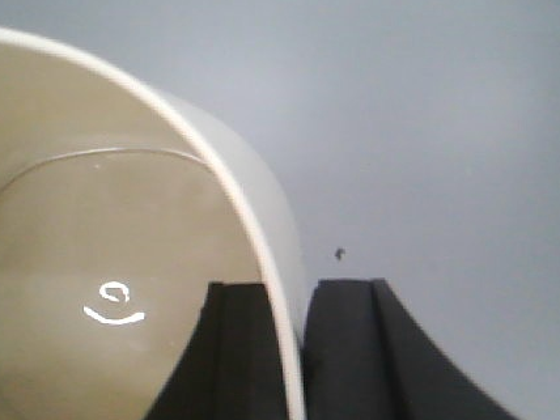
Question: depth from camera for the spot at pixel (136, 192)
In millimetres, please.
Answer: 192 mm

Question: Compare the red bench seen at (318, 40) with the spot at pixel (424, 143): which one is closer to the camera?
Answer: I don't see a red bench.

